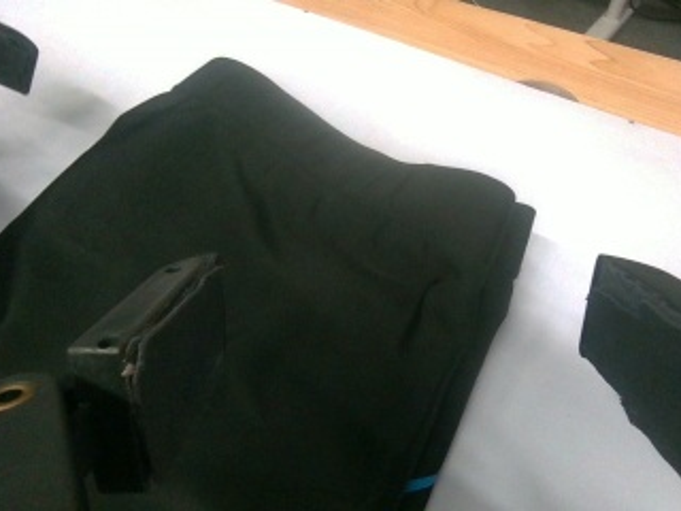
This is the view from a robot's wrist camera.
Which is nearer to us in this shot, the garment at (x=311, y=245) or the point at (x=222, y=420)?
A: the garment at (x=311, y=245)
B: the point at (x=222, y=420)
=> B: the point at (x=222, y=420)
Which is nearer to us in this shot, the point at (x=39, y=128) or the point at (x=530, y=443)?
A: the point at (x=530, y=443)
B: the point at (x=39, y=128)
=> A: the point at (x=530, y=443)
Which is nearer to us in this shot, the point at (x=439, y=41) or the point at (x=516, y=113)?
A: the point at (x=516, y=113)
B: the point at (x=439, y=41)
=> A: the point at (x=516, y=113)
